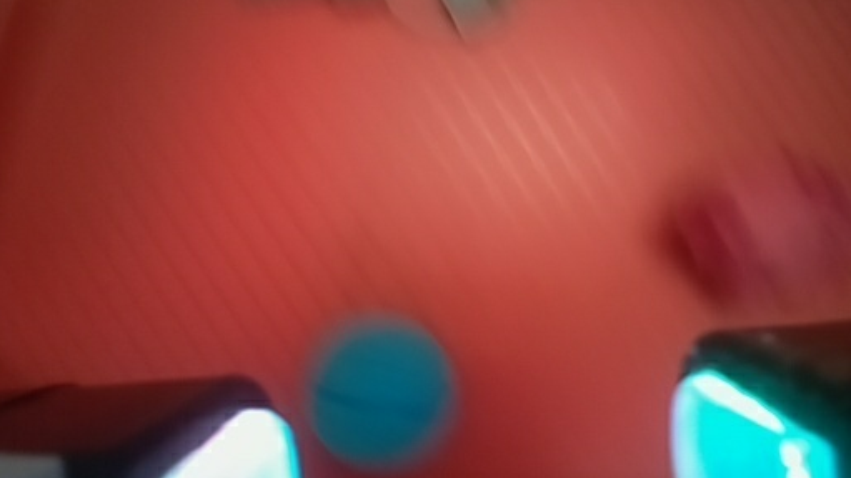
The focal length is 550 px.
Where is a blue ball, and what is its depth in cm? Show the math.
Position in the image: (378, 392)
Opposite edges: (382, 322), (382, 468)
Size in the image = 468 - 322 = 146 px
Real size ≈ 4.6 cm
Distance from the camera = focal length * real size / size in the image = 550 * 4.6 / 146 = 17.3 cm
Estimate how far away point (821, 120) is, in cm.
18.7
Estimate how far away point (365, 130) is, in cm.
17.5
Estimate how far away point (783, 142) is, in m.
0.19
